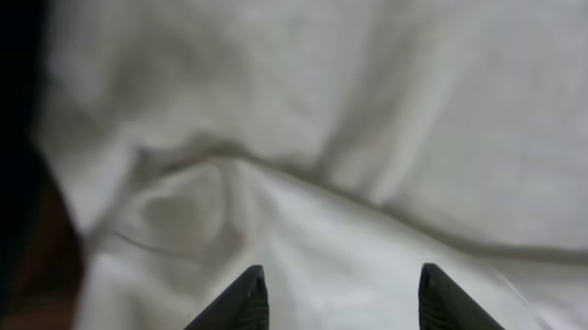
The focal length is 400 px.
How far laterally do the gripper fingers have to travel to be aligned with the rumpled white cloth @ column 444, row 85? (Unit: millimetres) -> 47 millimetres to the right
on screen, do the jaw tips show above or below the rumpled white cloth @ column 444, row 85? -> below
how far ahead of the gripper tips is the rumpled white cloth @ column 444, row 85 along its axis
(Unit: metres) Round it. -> about 0.11 metres
